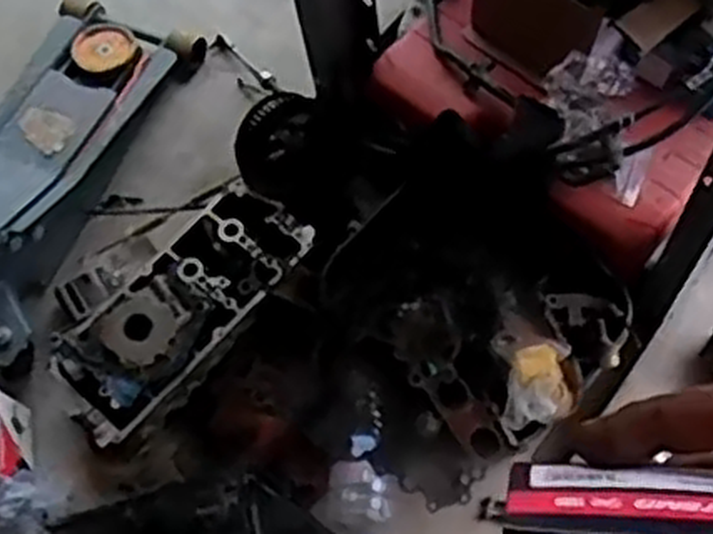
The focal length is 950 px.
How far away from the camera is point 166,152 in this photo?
62.44 inches

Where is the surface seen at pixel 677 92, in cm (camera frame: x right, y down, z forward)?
(46.1, -25.1, 134.9)

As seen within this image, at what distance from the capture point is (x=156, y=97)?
1620mm

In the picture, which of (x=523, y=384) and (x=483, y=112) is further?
(x=483, y=112)

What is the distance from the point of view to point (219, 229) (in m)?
1.385

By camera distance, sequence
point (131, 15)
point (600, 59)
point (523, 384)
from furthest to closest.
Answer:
point (131, 15), point (600, 59), point (523, 384)

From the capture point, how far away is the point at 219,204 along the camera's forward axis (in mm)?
1406

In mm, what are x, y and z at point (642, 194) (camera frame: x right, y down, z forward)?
(394, -100, 1295)

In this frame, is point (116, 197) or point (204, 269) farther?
point (116, 197)

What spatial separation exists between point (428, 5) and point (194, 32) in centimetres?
43.7

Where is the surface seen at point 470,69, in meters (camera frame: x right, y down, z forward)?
(0.166, -0.290, 1.384)

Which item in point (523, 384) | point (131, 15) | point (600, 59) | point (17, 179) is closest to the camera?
point (523, 384)

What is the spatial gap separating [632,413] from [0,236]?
126.8 centimetres

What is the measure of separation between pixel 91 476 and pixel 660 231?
2.864ft

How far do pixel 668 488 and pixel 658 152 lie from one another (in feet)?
3.729

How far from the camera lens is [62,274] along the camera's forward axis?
58.53 inches

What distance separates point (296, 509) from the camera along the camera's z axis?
1.282 m

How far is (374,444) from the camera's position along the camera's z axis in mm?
1262

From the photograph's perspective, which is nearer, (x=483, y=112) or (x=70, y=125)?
(x=483, y=112)

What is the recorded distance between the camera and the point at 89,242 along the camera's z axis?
1473 mm

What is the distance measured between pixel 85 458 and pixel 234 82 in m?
0.671

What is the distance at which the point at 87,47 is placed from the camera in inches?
63.17

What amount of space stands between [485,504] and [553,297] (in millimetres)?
297
